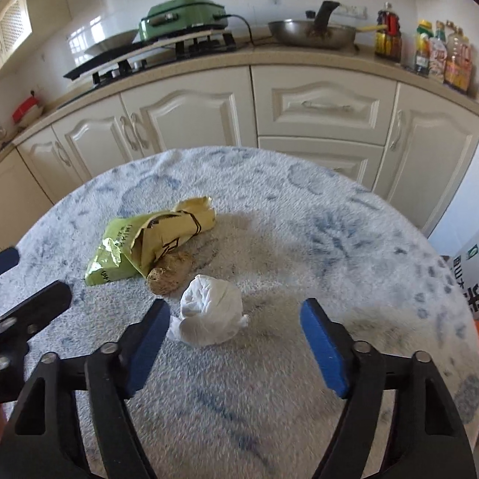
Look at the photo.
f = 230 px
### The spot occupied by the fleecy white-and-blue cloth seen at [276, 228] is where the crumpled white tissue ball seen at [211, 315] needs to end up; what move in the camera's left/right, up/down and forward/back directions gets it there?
right 4.3 centimetres; up 4.6 centimetres; forward 6.0 centimetres

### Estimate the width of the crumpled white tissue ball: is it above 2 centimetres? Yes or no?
yes

